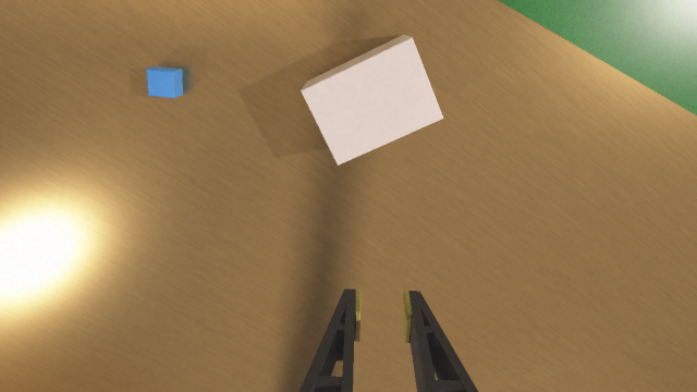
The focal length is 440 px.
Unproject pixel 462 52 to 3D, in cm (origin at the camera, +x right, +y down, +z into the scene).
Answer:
(8.1, -10.2, 31.1)

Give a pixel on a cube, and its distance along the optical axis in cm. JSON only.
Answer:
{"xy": [164, 82], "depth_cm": 30.1}

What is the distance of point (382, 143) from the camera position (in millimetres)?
287

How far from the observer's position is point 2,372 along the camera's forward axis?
1.388 ft

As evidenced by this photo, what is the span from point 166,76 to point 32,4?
105 mm

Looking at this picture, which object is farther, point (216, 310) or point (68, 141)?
point (216, 310)

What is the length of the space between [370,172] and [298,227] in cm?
7.6

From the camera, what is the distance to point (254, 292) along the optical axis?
15.26 inches

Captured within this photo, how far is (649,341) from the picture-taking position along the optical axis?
1.335 feet

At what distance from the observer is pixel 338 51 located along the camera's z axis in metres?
0.311

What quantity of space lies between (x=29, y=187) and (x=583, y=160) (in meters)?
0.440

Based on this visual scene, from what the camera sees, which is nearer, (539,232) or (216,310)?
(539,232)

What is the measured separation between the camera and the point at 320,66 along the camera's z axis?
0.315m

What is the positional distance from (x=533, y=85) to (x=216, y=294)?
312 mm

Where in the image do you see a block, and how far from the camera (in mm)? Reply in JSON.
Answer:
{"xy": [373, 99], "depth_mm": 277}

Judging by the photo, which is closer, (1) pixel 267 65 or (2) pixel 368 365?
(1) pixel 267 65

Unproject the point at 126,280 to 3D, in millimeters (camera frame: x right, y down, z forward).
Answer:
(-195, 74, 383)

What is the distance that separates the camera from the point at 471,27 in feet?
1.000

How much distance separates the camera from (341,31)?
0.306 metres
